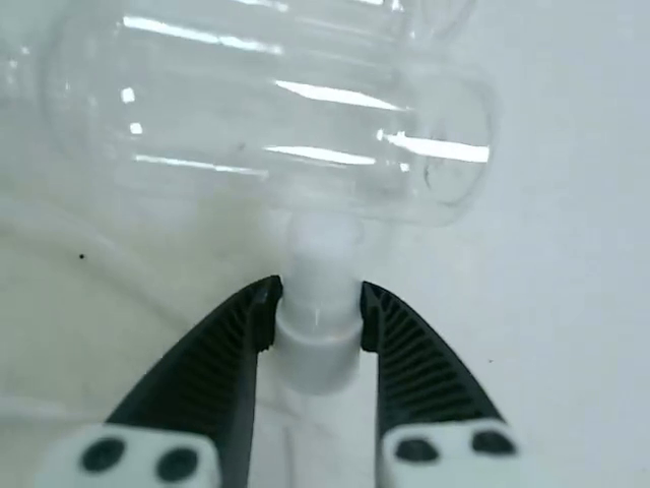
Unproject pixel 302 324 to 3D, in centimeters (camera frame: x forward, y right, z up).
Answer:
(12.5, -0.9, -2.2)

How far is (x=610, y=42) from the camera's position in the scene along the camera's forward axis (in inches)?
6.46

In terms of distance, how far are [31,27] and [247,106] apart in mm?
61

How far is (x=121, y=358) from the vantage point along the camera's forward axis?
13.8 centimetres

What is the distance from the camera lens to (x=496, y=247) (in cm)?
16.1

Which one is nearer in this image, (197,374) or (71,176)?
(197,374)

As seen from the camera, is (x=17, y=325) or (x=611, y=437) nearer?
(x=17, y=325)

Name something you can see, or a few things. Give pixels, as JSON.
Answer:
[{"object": "clear bottle", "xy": [275, 133]}]

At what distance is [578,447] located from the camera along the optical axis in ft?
0.573

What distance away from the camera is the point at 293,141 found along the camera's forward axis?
0.143 metres

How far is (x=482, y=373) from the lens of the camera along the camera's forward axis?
0.163 m

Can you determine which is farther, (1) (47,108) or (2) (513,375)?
(2) (513,375)

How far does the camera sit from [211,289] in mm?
142

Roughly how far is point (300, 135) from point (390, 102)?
0.032m

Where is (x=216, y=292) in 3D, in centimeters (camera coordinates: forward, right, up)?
(14.2, -3.6, -1.5)

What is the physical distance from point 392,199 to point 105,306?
0.094 metres

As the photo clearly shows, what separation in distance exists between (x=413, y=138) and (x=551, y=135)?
52 millimetres

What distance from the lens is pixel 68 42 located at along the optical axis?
0.127 meters
